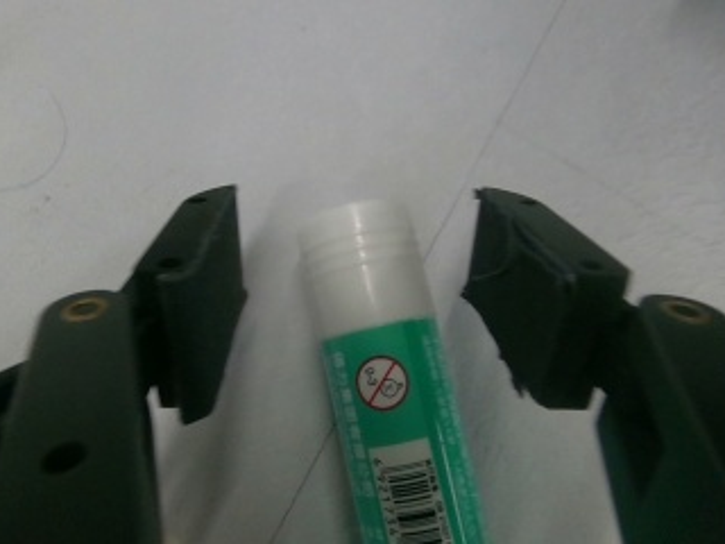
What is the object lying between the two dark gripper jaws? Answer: a glue stick
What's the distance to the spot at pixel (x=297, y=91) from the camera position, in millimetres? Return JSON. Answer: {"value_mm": 130}
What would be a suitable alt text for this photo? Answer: A green and white glue stick lies on a pale surface between two dark gripper jaws.
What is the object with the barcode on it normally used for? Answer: sticking paper together
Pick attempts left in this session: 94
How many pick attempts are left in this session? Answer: There are 94 pick attempts left.
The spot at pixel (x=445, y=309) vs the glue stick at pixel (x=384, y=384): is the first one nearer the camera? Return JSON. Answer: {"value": false}
